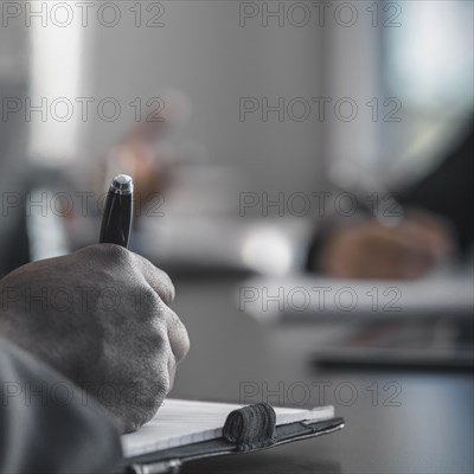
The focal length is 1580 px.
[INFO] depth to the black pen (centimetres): 84
